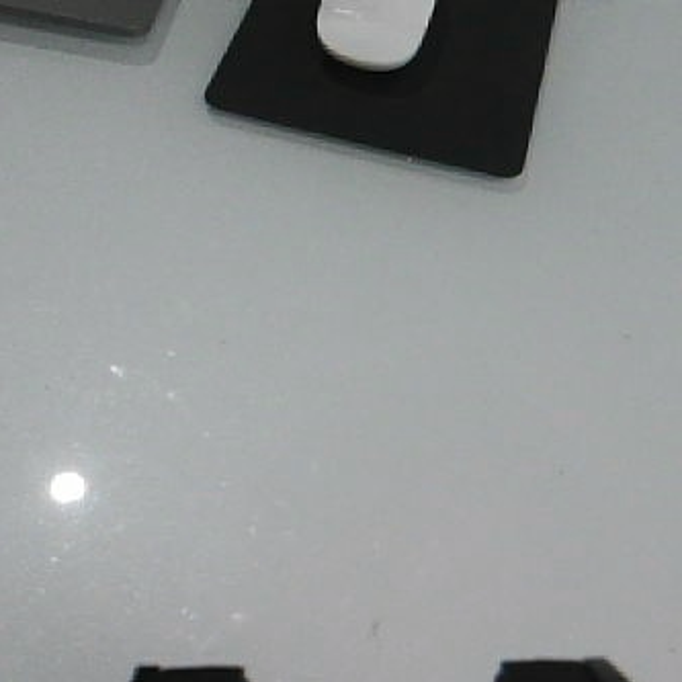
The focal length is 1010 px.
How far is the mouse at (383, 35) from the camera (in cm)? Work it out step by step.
Physical span ≈ 5.4 cm
Edges: (318, 35), (422, 35)
Span in the image = 422 − 318 = 104 px
Distance = focal length × physical span / span in the image = 1010 × 5.4 / 104 = 52.4 cm
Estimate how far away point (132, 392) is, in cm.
40.4
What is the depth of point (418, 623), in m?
0.361
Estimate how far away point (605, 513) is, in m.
0.396
